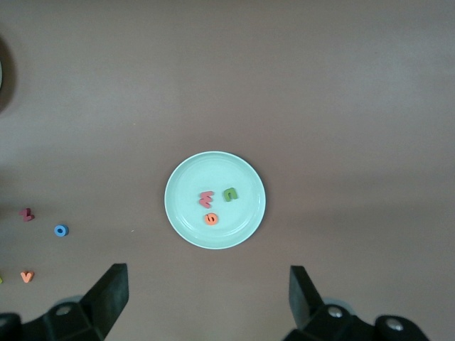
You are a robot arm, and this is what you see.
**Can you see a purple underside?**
no

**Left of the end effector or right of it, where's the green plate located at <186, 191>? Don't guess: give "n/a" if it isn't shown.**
left

